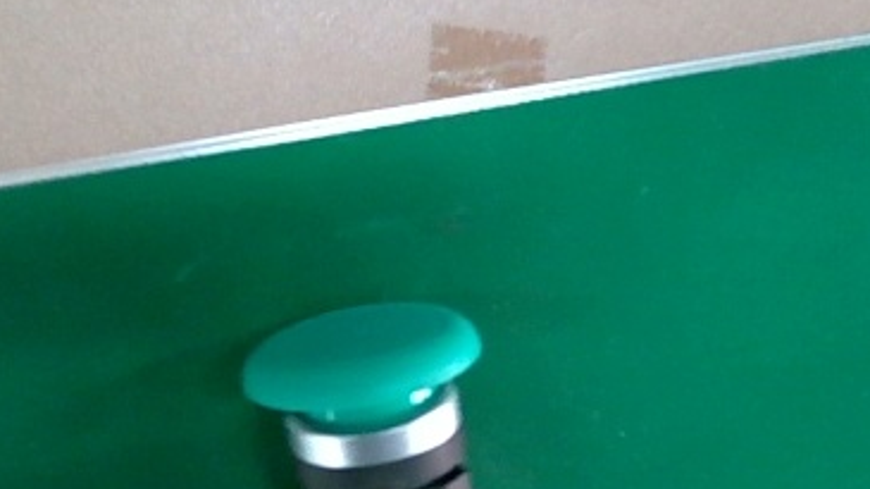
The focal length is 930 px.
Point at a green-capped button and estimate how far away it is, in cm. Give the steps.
Location: (363, 368)
Endpoints: (244, 367), (465, 367)
Span in pixels = 465 - 244 = 221 px
Actual span: about 3.7 cm
Distance from the camera = focal length * actual span / span in pixels = 930 * 3.7 / 221 = 15.6 cm
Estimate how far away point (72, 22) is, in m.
0.205
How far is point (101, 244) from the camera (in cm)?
15.3
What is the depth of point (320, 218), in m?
0.160
